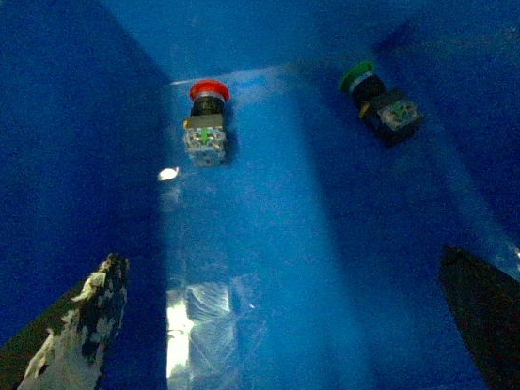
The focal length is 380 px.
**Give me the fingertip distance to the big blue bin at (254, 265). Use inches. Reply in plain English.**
Measured at the fingertips, my distance to the big blue bin at (254, 265) is 7.6in.

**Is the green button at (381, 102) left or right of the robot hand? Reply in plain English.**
Horizontally, the green button at (381, 102) is offset from the gripper to the right.

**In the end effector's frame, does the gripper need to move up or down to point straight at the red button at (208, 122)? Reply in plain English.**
For pointing at the red button at (208, 122), the required vertical shift in the gripper's frame is down.

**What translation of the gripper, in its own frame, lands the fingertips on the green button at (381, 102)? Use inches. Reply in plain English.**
Measured from the fingertips in the gripper frame, the green button at (381, 102) lies 4.2in to the right, 1.7in down and 9.7in forward.

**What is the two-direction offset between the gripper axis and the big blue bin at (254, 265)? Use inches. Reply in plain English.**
Aligning the claw with the big blue bin at (254, 265) in the gripper frame takes 0.3in to the left and 5.3in down.

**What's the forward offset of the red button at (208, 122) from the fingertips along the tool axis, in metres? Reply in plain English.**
Depth-wise, along the approach, the red button at (208, 122) lies in front of the fingers by 0.231m.

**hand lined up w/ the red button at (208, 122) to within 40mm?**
No

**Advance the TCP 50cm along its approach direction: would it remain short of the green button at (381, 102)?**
No

